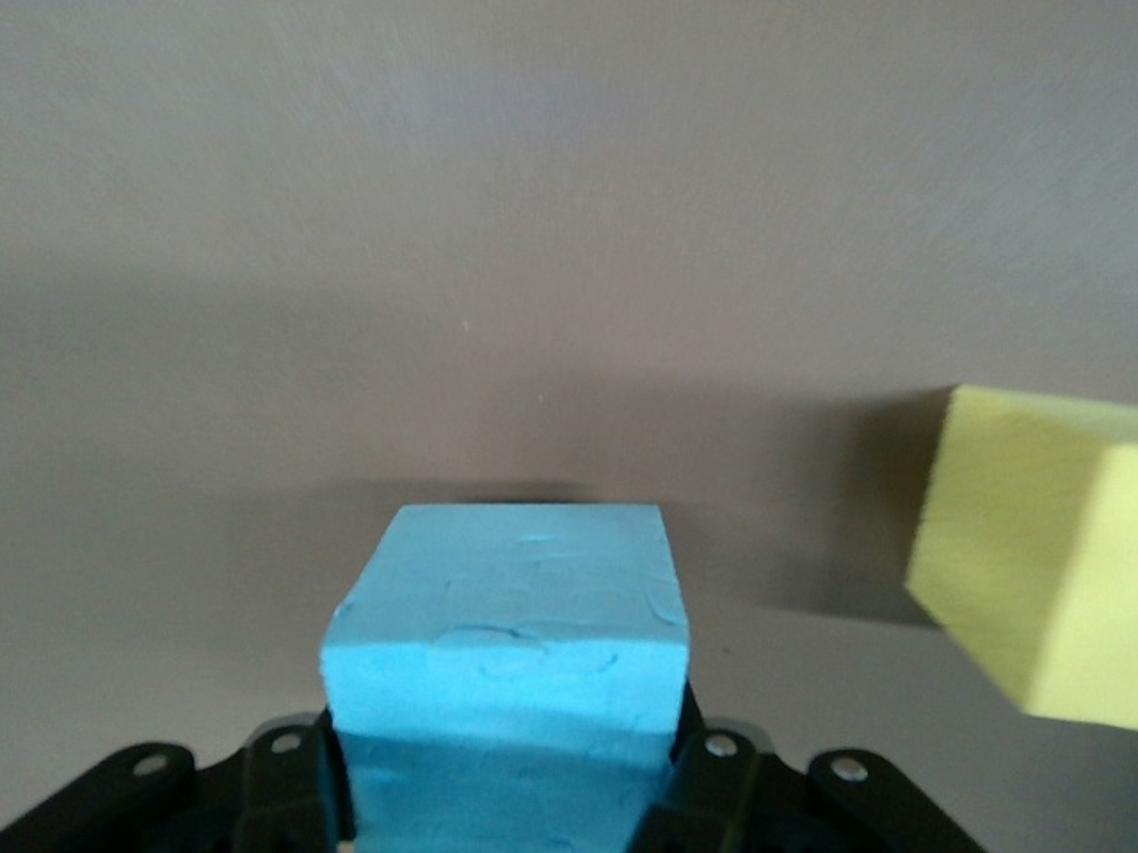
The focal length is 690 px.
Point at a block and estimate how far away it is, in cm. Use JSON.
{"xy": [504, 656], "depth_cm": 11.5}
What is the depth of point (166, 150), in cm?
17.5
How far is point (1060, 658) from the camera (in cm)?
13.5
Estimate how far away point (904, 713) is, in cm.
20.8
